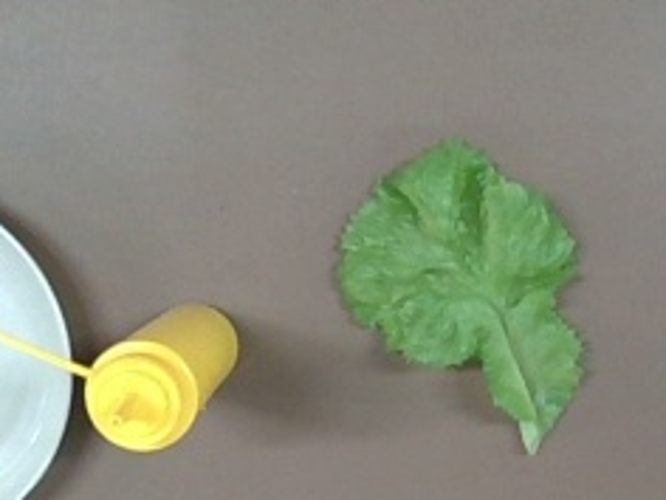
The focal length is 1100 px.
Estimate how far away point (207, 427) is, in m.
0.601
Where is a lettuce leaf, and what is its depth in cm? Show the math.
Position in the image: (455, 255)
Edge pixels: (368, 199), (582, 357)
Size in pixels = √((582 − 368)² + (357 − 199)²) = 266 px
Physical size ≈ 14.2 cm
Distance = focal length × physical size / size in pixels = 1100 × 14.2 / 266 = 58.7 cm
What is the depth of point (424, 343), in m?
0.574
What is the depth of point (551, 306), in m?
0.583
